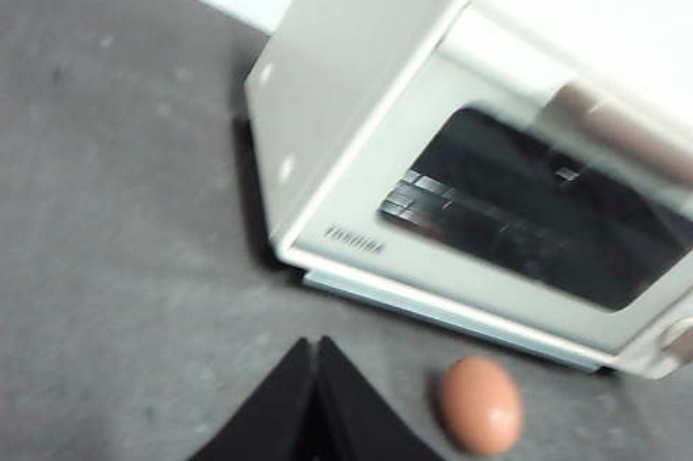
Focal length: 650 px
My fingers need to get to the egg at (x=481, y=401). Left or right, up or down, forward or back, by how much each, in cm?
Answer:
right 9.4, down 16.9, forward 20.5
